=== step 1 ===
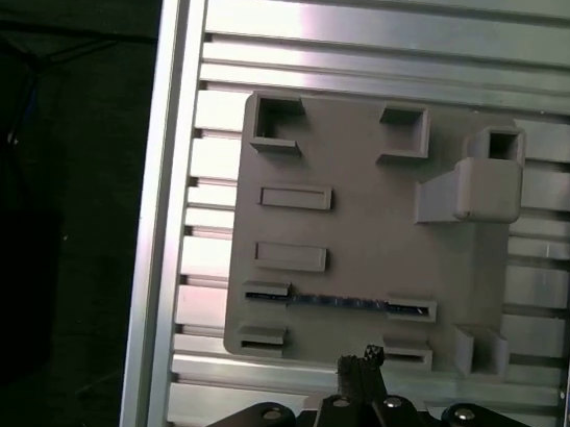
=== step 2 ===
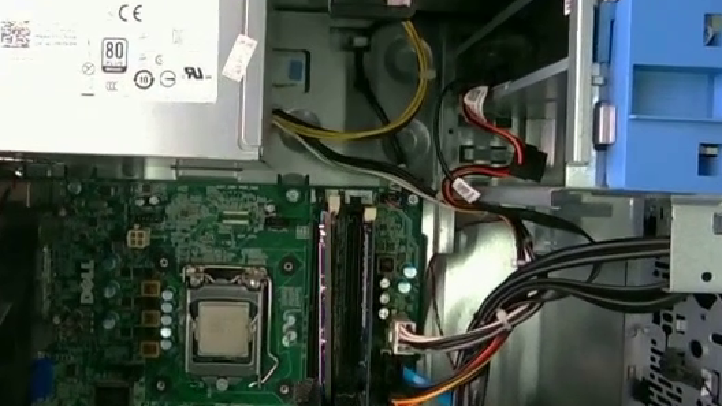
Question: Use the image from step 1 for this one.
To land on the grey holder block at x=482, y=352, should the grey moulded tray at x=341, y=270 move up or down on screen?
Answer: Down.

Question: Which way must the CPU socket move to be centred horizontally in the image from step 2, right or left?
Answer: Right.

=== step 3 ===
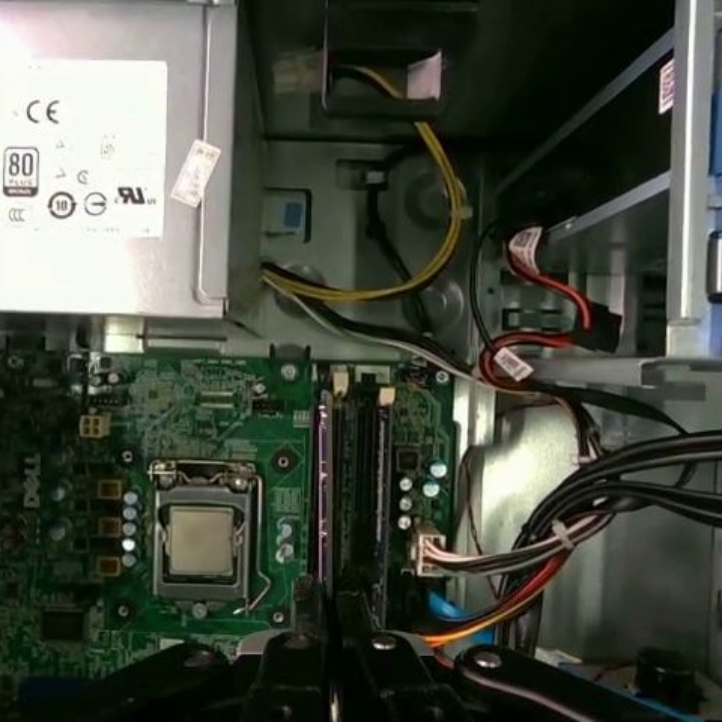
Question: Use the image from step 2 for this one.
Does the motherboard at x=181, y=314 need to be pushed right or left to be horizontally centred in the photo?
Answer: Right.

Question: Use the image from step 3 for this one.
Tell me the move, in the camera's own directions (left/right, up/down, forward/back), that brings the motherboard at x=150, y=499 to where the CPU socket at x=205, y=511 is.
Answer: 0.027 metres right / 0.004 metres down / 0.004 metres back.

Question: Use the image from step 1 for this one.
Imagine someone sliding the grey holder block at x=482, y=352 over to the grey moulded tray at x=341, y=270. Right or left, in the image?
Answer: Left.

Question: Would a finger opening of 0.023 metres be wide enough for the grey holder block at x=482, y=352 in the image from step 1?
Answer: No.

